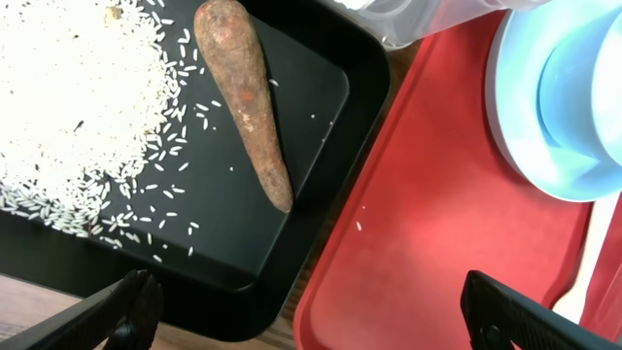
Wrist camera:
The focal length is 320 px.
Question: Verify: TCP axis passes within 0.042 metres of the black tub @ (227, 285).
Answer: no

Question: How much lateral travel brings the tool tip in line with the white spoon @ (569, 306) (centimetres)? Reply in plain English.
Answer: The sideways correction needed to align the end effector with the white spoon @ (569, 306) is 22.6 centimetres right.

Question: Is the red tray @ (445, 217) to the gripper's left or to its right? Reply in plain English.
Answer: Measured against the claw, the red tray @ (445, 217) lies right.

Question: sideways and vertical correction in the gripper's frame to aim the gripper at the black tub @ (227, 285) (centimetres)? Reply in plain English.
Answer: In the gripper's frame, pointing the fingers straight at the black tub @ (227, 285) calls for a shift of 5.5 centimetres left and 8.5 centimetres down.

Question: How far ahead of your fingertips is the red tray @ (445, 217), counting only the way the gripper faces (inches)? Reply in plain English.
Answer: Projected onto the approach axis, the distance from the fingertips to the red tray @ (445, 217) comes to 5.2 inches.

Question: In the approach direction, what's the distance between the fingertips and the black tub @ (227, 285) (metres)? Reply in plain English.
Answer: Projected onto the approach axis, the distance from the fingertips to the black tub @ (227, 285) comes to 0.085 metres.

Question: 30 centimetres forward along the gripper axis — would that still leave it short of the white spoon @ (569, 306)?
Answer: no

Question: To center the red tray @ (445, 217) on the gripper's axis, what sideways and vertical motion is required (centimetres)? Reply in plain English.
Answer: To center the red tray @ (445, 217) on the tool axis, the gripper moves 10.4 centimetres right and 6.3 centimetres down.

